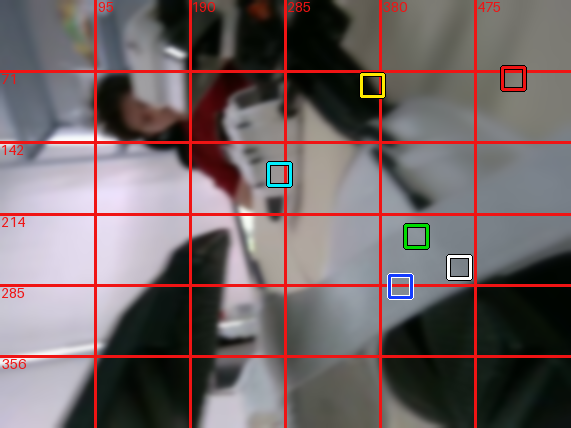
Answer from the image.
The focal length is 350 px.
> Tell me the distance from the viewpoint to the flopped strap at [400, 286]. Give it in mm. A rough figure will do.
76
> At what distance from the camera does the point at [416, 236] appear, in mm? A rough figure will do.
79
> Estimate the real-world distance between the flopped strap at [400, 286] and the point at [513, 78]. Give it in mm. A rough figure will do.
104
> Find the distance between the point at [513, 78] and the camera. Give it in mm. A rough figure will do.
129
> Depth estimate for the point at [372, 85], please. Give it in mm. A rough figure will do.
182
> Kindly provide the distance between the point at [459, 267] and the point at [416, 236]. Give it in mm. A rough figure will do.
11
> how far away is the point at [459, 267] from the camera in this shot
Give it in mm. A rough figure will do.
71
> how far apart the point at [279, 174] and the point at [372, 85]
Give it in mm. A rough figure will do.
219
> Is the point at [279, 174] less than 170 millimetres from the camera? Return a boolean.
False
